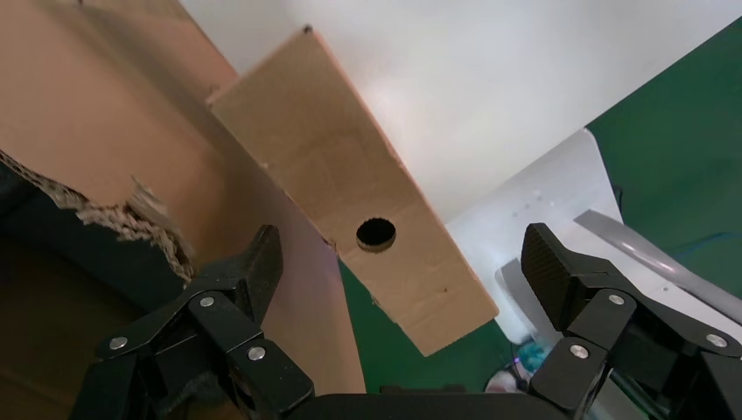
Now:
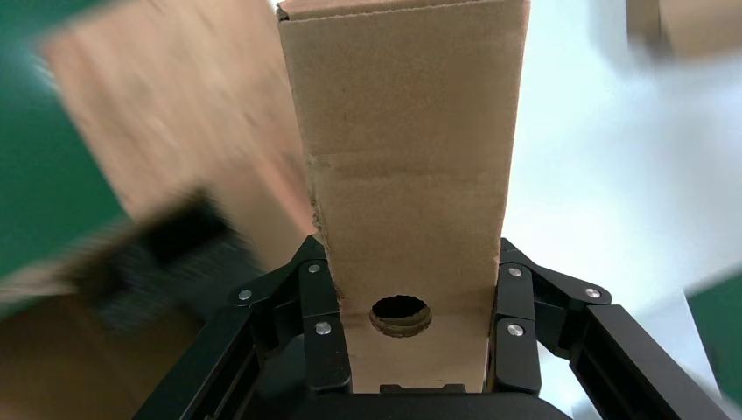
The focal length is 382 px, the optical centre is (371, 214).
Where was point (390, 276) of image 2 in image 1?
moved
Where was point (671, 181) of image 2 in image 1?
out of view
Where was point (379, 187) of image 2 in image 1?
moved
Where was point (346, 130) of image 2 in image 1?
moved
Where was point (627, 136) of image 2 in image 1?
out of view
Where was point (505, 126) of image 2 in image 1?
moved
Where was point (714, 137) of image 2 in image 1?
out of view
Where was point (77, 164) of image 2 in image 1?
out of view
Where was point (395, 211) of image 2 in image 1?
moved
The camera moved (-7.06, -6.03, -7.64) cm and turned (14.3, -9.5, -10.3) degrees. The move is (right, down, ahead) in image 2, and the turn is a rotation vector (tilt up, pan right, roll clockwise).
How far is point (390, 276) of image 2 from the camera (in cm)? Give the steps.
In image 1: it moved, so can't triangulate
Estimated depth: about 11.4 cm
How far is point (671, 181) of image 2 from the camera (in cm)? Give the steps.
In image 1: out of view, so can't triangulate
Estimated depth: about 46.6 cm
